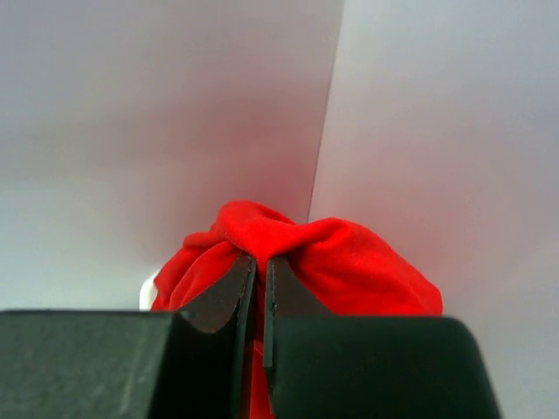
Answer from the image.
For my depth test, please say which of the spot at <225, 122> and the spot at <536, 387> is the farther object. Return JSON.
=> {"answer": "spot at <225, 122>"}
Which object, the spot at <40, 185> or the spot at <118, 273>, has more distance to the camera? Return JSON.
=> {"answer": "spot at <118, 273>"}
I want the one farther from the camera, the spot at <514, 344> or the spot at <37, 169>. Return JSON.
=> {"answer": "spot at <37, 169>"}
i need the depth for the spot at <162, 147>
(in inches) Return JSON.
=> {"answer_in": 13.7}
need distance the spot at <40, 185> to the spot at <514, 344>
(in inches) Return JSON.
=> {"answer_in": 16.2}
